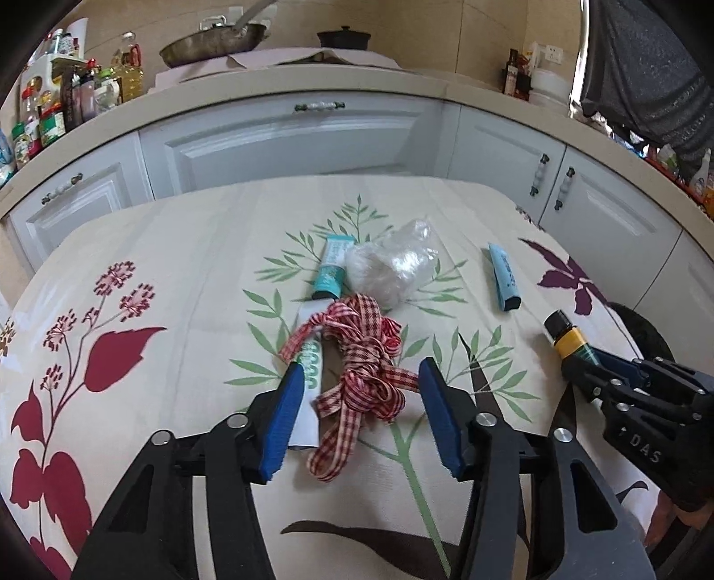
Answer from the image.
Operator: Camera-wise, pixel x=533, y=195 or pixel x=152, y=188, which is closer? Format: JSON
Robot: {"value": "pixel x=152, y=188"}
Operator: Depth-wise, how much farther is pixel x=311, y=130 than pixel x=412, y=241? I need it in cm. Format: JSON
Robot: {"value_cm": 35.9}
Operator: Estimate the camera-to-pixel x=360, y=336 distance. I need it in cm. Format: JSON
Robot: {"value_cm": 14.1}
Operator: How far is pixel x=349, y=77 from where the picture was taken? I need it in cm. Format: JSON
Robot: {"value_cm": 47.0}
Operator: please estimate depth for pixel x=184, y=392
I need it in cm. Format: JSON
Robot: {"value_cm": 12.9}
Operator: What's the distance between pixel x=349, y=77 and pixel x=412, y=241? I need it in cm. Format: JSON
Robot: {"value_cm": 55.2}
